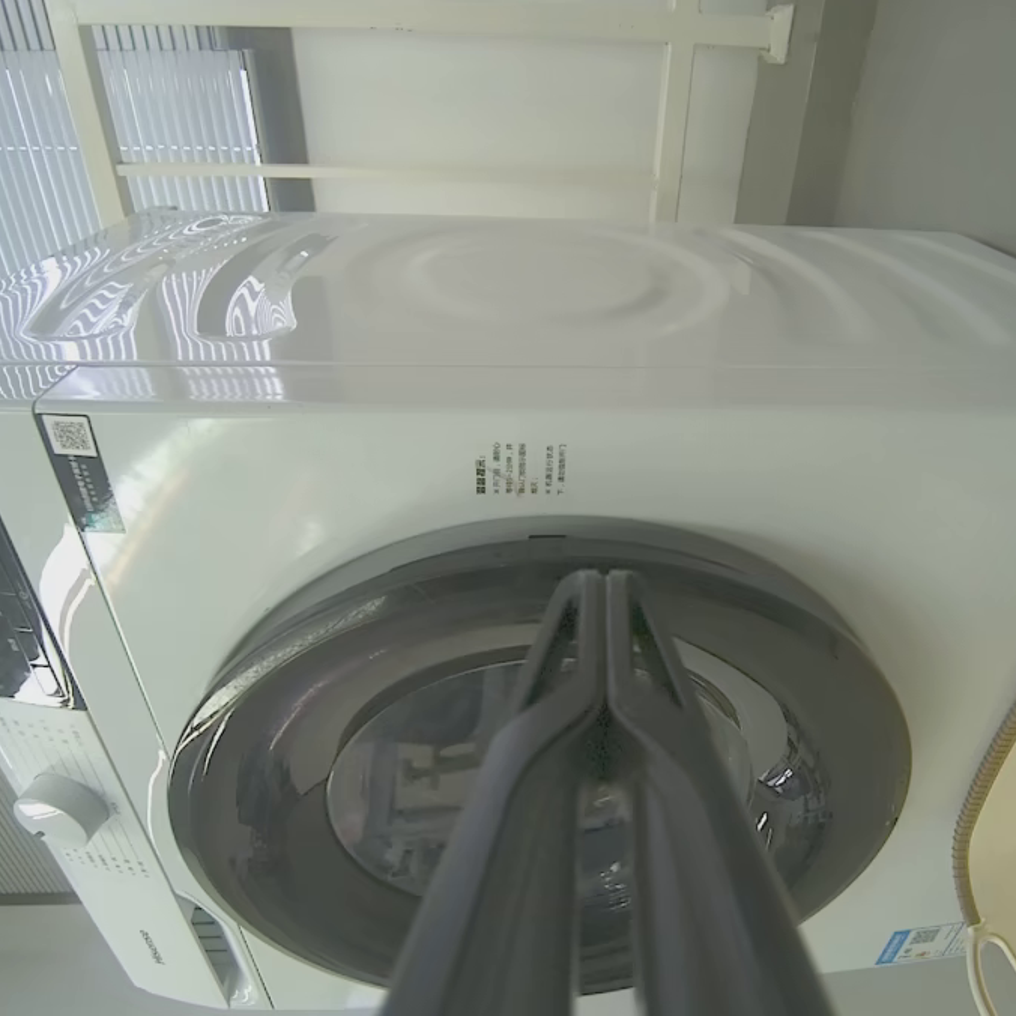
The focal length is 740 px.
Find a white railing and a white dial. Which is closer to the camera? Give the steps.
White railing: at (675, 26), depth ≈ 106.3 cm
White dial: at (60, 810), depth ≈ 47.9 cm
Depths: 47.9 < 106.3
Closer: white dial
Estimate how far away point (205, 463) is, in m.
0.36
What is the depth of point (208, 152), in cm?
117.6
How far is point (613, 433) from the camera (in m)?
0.37
